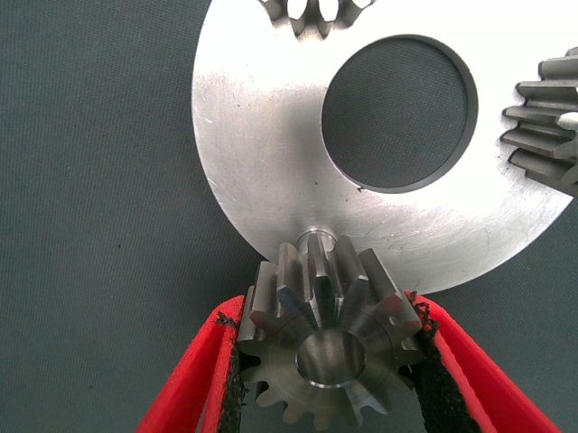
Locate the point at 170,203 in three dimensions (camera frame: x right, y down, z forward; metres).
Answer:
(-0.048, -0.003, 0.134)

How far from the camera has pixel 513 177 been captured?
11.8cm

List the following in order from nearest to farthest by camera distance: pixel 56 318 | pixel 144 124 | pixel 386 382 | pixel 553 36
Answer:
pixel 386 382 → pixel 553 36 → pixel 144 124 → pixel 56 318

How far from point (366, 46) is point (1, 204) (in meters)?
0.15

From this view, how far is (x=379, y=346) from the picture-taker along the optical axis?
0.08m

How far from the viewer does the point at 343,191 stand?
0.12 meters

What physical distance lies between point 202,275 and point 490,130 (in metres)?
0.12

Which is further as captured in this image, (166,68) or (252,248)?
(252,248)

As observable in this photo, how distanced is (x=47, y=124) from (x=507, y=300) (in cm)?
19.3

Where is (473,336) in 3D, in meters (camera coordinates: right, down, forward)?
(0.079, 0.055, 0.151)

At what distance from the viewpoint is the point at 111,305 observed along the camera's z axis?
5.92 inches

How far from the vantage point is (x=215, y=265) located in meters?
0.14

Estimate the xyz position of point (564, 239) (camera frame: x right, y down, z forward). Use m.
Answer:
(0.105, 0.011, 0.133)

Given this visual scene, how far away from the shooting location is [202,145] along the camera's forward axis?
0.12 m

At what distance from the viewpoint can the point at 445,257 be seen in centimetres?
12.9

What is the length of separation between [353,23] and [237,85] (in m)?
0.04

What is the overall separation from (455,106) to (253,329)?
98 millimetres

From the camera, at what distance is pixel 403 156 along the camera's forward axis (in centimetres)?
12.3

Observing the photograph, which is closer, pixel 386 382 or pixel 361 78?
pixel 386 382

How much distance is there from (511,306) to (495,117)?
8.3cm

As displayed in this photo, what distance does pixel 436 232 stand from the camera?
0.414 ft

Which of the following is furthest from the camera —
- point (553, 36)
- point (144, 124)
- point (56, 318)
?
point (56, 318)
